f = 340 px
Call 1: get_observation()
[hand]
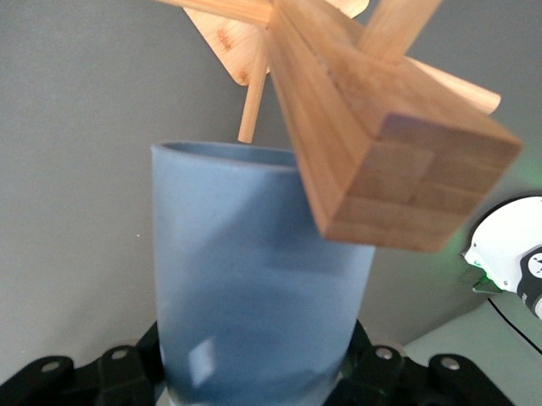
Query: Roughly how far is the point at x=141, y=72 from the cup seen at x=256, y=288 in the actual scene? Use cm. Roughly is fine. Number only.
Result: 35
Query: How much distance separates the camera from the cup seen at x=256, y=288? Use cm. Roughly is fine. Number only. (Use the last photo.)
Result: 9
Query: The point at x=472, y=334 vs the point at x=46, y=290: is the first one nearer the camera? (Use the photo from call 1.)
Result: No.
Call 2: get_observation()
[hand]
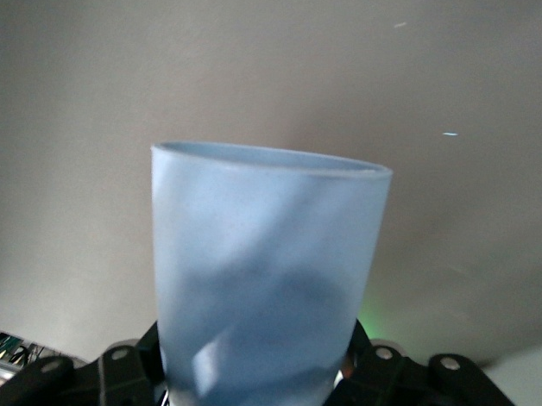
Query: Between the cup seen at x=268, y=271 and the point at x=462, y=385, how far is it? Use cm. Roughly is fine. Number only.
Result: 7
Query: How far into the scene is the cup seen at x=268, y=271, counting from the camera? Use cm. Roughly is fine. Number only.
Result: 10
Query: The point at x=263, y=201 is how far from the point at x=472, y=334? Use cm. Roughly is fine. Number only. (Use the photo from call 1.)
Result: 83
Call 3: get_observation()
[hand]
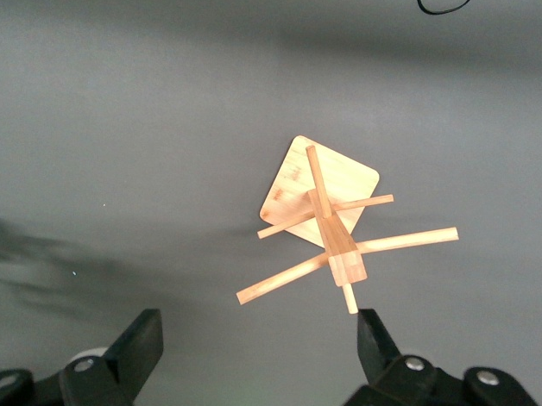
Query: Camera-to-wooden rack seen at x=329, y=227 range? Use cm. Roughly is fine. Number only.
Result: 33
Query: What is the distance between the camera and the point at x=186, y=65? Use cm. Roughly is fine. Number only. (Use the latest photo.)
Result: 56
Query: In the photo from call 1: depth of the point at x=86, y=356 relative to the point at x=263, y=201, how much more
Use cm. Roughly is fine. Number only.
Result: 64
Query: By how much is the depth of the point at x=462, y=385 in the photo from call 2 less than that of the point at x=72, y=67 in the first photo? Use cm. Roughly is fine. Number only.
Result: 26
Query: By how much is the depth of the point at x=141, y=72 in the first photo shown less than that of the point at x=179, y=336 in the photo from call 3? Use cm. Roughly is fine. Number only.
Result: 29
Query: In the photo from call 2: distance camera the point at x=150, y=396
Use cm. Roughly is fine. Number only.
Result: 8
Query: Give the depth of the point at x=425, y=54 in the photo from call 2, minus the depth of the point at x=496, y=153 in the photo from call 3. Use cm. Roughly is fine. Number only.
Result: -21
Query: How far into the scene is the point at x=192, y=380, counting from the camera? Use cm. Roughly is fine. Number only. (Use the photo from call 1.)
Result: 11
